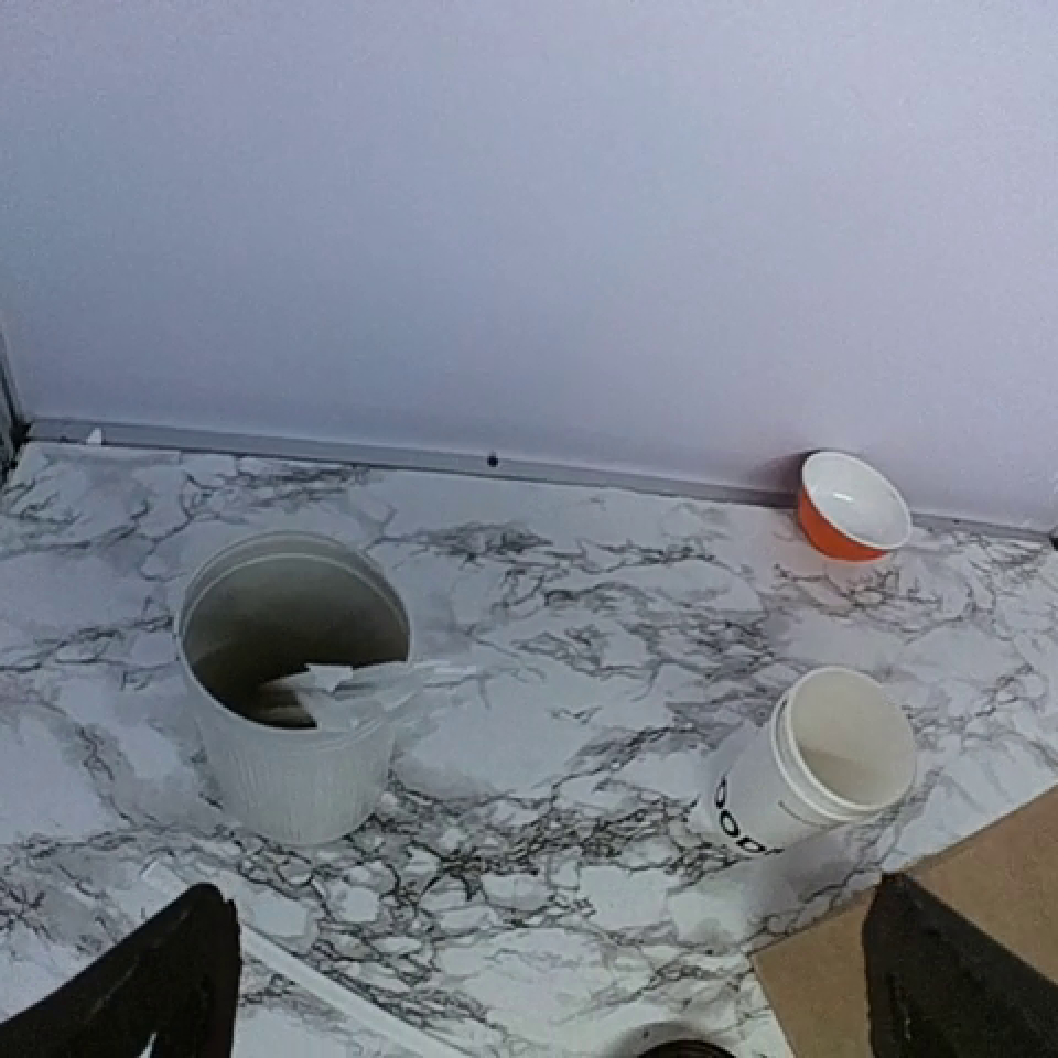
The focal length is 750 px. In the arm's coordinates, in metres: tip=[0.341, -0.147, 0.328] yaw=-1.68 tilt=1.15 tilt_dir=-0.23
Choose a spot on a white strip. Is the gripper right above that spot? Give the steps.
White strip: pixel (256, 946)
Going straight down, the gripper lands at: (387, 1030)
Gap right in the image ≈ -0.073 m
Gap up in the image ≈ 0.037 m
Image right, in the arm's axes = (cos(yaw), sin(yaw)) = (cos(-1.68), sin(-1.68)) = (-0.109, -0.994)
Image up, in the arm's axes = (-sin(yaw), cos(yaw)) = (0.994, -0.109)
Move = gap right * image right + gap up * image up = -0.073 * (-0.109, -0.994) + 0.037 * (0.994, -0.109) = (0.045, 0.069) m
Target = tip + move = (0.341, -0.147) + (0.045, 0.069) = (0.386, -0.078) m
Length of the move = sqrt(0.045^2 + 0.069^2) = 0.082 m
Lined up (within 0.02 m)? 0.082 >= 0.02, so no
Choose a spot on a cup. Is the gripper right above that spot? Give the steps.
Cup: pixel (845, 754)
Going straight down, the gripper lands at: (387, 1030)
Gap right in the image ≈ 0.251 m
Gap up in the image ≈ 0.151 m
Image right, in the arm's axes = (cos(yaw), sin(yaw)) = (cos(-1.68), sin(-1.68)) = (-0.109, -0.994)
Image up, in the arm's axes = (-sin(yaw), cos(yaw)) = (0.994, -0.109)
Move = gap right * image right + gap up * image up = 0.251 * (-0.109, -0.994) + 0.151 * (0.994, -0.109) = (0.123, -0.266) m
Target = tip + move = (0.341, -0.147) + (0.123, -0.266) = (0.464, -0.413) m
Length of the move = sqrt(0.123^2 + (-0.266)^2) = 0.293 m
Lined up (within 0.02 m)? 0.293 >= 0.02, so no
